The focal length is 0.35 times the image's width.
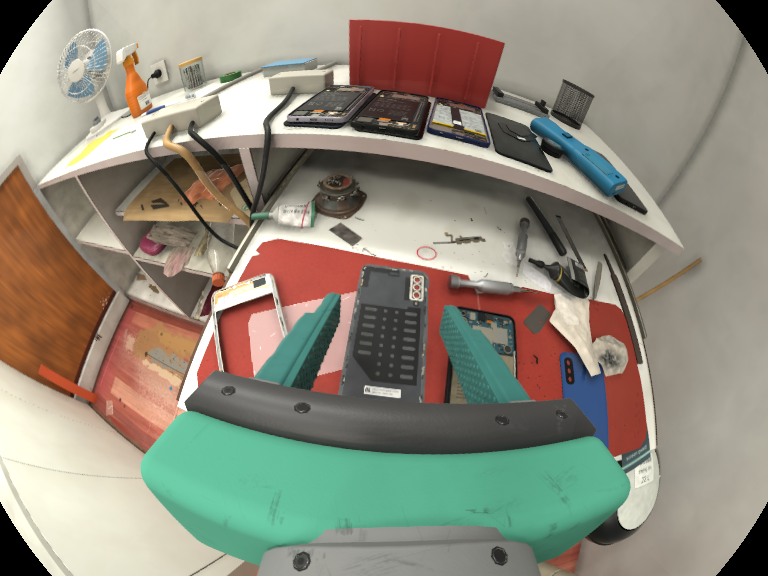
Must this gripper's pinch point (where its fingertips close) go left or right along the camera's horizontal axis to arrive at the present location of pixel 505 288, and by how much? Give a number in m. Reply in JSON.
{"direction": "right", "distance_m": 0.125}

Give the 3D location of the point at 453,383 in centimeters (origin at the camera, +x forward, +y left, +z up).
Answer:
(21.4, -6.0, -8.3)

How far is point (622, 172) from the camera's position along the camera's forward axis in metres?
0.32

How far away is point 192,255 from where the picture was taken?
0.55 meters

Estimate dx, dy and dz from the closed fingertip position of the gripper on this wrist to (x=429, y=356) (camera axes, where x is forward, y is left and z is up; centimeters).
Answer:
(2.5, -3.5, -4.2)

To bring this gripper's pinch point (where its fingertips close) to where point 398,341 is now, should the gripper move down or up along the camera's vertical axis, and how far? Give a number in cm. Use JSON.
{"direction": "down", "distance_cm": 2.8}

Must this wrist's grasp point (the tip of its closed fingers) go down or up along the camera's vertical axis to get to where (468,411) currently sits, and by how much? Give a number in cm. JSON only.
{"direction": "down", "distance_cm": 1.7}

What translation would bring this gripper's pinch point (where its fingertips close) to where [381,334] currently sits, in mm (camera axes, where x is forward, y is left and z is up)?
(32, 8, -22)

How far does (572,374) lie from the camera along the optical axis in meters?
0.22

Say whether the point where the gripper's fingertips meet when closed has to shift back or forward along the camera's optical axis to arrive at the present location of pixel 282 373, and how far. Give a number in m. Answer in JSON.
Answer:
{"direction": "back", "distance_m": 0.112}

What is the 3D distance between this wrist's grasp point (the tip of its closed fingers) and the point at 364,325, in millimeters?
46

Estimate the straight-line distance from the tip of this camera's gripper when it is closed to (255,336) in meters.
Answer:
0.13

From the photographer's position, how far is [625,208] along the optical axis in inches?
9.28

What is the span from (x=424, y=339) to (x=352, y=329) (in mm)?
67

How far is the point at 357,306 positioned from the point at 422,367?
0.08 meters

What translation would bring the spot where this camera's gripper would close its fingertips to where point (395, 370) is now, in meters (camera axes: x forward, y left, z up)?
(0.014, -0.004, -0.051)

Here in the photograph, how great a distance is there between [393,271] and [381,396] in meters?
0.13

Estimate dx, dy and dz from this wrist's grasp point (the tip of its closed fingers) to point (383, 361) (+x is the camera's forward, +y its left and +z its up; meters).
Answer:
(0.018, 0.006, -0.044)

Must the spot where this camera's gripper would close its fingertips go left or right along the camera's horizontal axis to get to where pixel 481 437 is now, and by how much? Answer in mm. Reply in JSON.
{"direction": "right", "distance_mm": 21}

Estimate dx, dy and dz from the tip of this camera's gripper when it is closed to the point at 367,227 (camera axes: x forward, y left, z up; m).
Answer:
(0.110, 0.026, 0.094)
